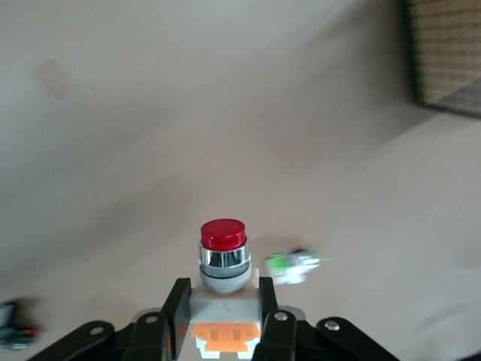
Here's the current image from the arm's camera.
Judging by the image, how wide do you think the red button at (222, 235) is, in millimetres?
22 mm
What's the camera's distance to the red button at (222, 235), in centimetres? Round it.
14 cm
